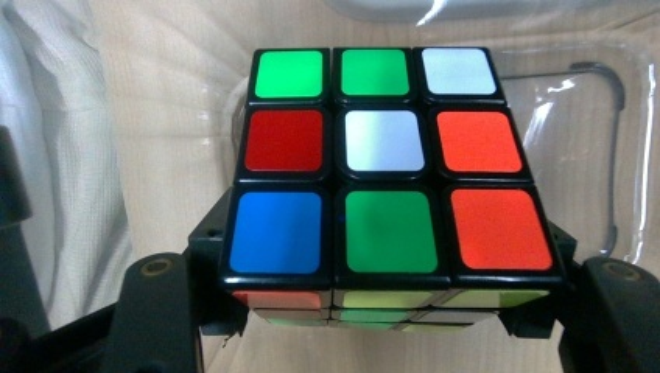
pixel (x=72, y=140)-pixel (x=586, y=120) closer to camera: pixel (x=586, y=120)
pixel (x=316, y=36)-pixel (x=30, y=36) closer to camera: pixel (x=316, y=36)
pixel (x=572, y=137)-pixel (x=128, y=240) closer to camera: pixel (x=572, y=137)
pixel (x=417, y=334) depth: 18.1 cm
